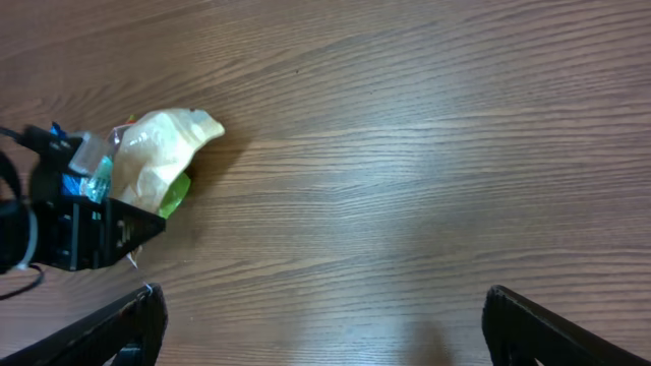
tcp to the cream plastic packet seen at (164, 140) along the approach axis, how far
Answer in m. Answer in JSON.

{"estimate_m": 0.294}

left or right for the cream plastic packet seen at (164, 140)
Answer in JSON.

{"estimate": "left"}

